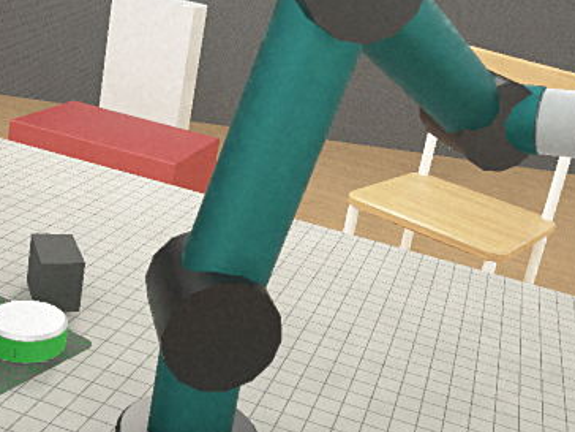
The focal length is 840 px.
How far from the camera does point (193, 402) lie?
0.724 metres

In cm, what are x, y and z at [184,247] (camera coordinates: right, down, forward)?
(-9.1, 2.7, 73.7)

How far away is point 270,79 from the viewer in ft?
2.119

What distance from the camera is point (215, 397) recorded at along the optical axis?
28.63 inches

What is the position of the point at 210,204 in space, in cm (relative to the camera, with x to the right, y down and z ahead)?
(-6.3, -0.9, 68.6)

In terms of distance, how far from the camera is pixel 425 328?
114.7 centimetres

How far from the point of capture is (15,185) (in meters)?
1.356

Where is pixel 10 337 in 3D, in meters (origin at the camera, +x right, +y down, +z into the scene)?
(-0.286, 0.125, 0.872)

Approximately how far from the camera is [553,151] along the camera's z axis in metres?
0.902

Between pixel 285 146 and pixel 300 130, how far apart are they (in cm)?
1.8

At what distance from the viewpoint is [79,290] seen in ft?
3.292

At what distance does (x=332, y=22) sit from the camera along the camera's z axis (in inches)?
23.99

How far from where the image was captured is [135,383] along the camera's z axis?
89.4cm
